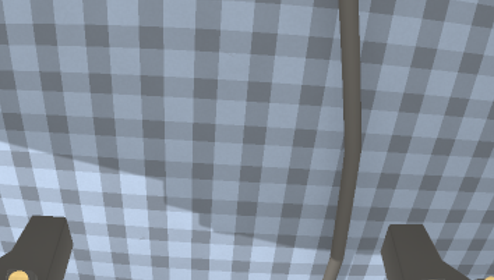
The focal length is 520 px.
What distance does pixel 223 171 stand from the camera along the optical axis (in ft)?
0.487

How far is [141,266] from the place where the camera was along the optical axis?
0.569 feet

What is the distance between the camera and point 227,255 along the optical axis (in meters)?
0.170

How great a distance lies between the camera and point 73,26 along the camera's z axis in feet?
0.398

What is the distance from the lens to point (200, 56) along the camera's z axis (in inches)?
4.99

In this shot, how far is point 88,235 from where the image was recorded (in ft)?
0.540

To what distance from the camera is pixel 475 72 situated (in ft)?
0.423
